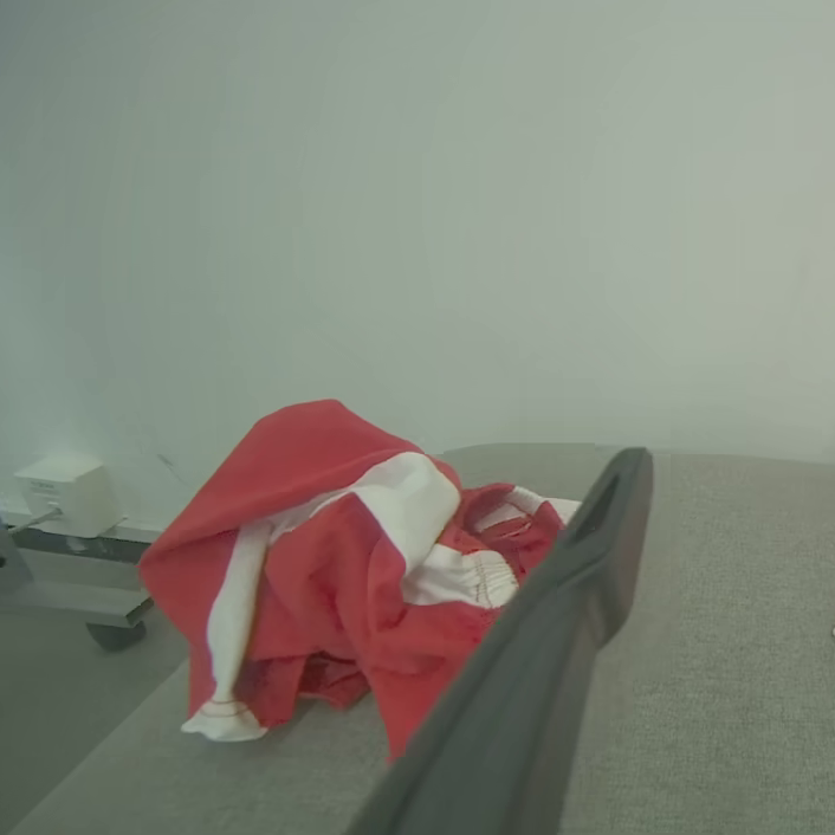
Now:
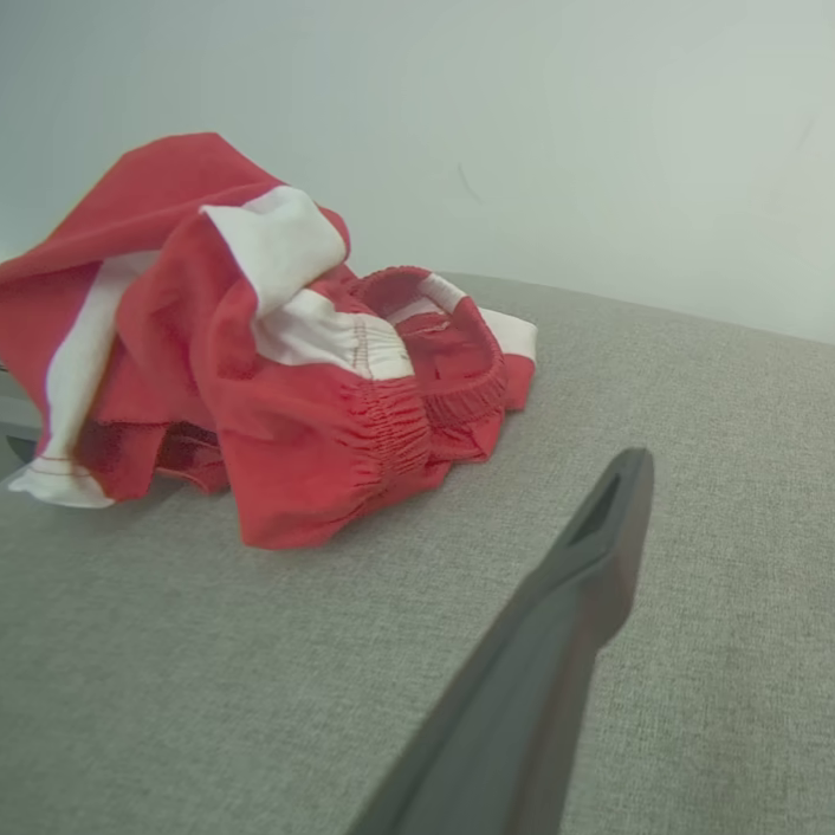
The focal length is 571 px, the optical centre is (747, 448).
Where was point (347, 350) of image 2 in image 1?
[471, 588]
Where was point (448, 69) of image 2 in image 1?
[485, 263]
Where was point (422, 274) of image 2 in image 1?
[508, 489]
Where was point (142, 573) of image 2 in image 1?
[297, 794]
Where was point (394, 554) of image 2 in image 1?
hidden
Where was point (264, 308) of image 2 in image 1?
[409, 569]
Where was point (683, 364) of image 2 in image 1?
[724, 519]
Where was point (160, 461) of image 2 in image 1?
[301, 687]
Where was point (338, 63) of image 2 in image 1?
[389, 266]
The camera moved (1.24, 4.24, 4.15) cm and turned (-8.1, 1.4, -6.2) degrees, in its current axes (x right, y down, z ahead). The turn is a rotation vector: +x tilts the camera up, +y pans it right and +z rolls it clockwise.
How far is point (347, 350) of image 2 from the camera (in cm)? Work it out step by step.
In image 1: (471, 588)
Lens distortion: small
Corrected for the turn = (471, 588) rotated by (8.1, -1.4, 6.2) degrees = (450, 475)
Disparity in y = 475 - 350 = 125 px
Pixels from centre = 475 - 448 = 27 px
Depth = (focal length * move down - pixels from centre * move ahead) / disparity = (571 * 4.24 - 27 * 4.15) / 125 = (2421.04 - 112.05) / 125 = 2308.99 / 125 = 18.5 cm
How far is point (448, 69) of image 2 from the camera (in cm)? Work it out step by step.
In image 1: (485, 263)
Lens distortion: too large to triangulate
Estimated depth: about 50.3 cm
